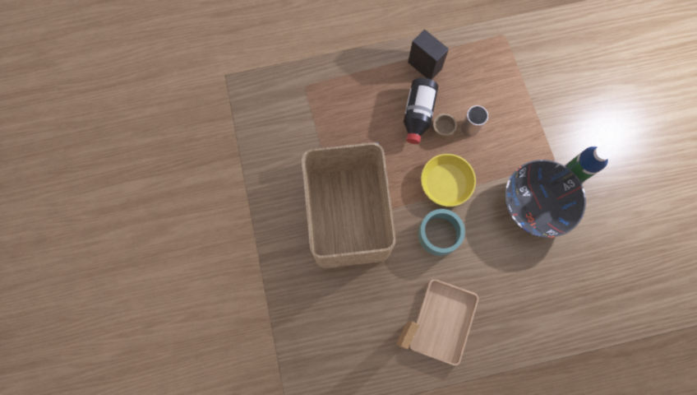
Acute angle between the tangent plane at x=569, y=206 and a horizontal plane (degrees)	56
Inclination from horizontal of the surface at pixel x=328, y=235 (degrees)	0
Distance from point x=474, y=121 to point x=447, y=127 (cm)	6.6
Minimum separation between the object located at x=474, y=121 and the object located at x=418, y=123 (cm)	7.1
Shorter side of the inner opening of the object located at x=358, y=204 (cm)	15.5
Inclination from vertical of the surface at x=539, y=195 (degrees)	90
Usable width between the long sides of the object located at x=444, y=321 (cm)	10.1
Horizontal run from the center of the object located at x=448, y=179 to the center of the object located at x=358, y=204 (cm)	23.3
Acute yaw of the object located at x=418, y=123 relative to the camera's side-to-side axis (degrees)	77
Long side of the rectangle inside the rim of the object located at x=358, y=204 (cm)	20.8
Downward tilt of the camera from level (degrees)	76
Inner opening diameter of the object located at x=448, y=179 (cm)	11.4
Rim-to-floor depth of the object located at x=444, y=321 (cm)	1.5
